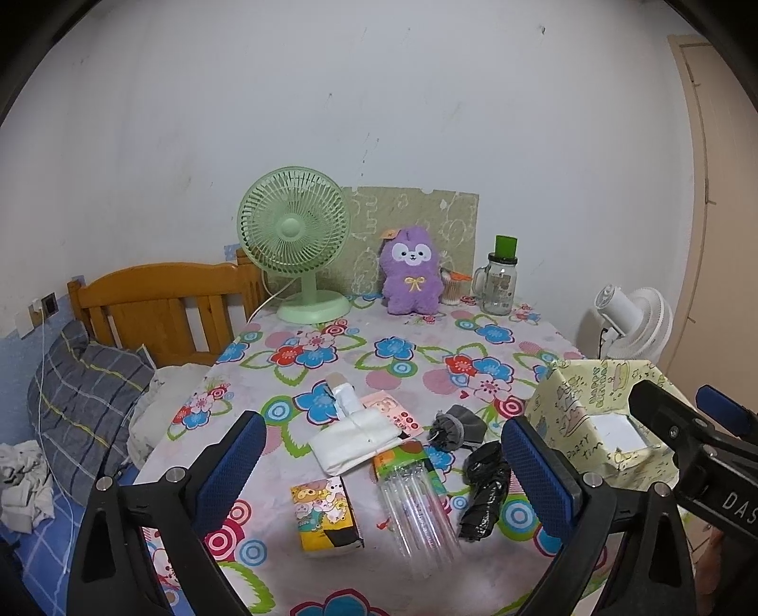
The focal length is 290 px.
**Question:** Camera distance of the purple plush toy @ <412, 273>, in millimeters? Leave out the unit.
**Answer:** 636

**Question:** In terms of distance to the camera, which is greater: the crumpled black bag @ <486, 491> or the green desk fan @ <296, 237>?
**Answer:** green desk fan

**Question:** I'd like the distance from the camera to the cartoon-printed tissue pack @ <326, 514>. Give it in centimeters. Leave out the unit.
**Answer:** 21

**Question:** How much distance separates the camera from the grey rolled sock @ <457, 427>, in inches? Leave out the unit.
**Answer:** 12

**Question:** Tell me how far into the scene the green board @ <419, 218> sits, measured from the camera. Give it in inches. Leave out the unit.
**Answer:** 28

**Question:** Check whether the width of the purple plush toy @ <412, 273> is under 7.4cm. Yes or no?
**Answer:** no

